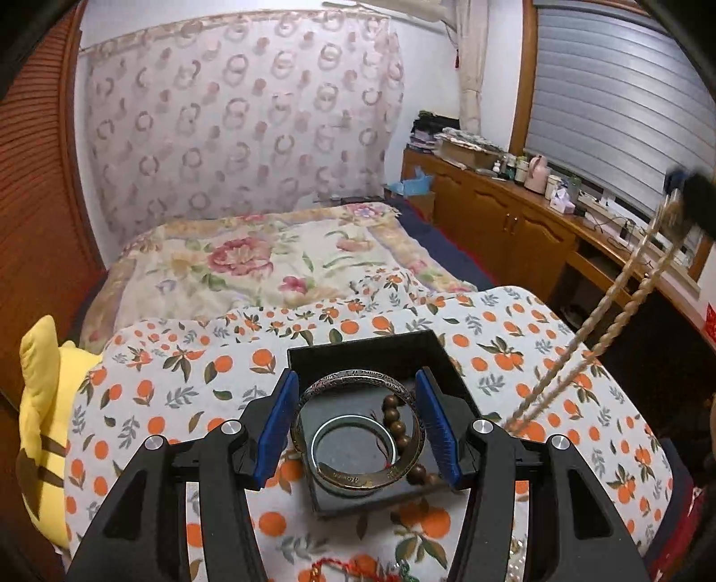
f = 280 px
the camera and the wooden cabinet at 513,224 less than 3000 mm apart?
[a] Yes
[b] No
[a] Yes
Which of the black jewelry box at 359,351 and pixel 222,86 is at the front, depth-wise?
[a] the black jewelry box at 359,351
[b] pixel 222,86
[a] the black jewelry box at 359,351
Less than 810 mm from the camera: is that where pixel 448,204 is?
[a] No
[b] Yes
[a] No
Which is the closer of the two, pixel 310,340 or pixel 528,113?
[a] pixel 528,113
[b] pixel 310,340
[b] pixel 310,340
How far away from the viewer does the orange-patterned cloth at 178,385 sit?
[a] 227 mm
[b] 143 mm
[a] 227 mm
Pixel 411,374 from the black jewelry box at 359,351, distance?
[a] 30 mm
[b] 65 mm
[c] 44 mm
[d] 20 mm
[b] 65 mm
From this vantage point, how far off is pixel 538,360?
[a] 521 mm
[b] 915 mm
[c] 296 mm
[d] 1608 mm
[c] 296 mm
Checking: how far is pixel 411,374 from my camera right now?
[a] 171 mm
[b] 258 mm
[b] 258 mm
